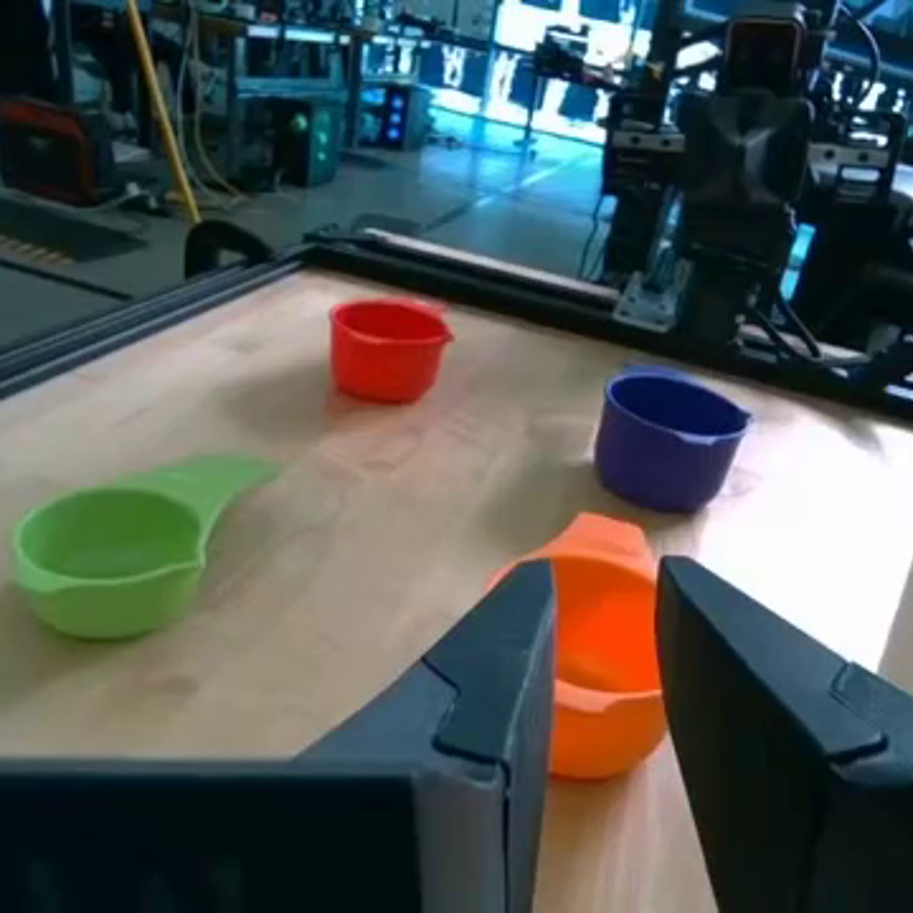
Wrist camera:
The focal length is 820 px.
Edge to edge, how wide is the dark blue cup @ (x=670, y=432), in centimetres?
7.6 cm

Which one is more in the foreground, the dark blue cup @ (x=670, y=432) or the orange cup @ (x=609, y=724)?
the orange cup

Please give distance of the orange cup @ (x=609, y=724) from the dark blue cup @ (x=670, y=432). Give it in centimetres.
21.1 cm

